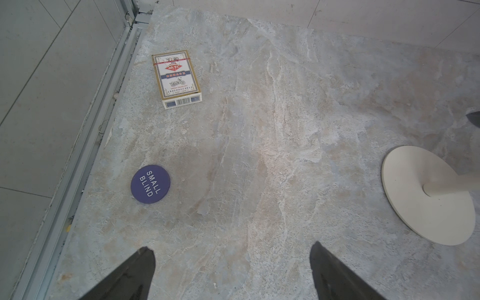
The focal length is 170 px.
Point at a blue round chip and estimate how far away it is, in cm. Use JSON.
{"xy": [150, 180], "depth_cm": 21.3}
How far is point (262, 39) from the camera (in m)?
0.336
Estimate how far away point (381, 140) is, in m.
0.277
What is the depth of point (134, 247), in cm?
18.7
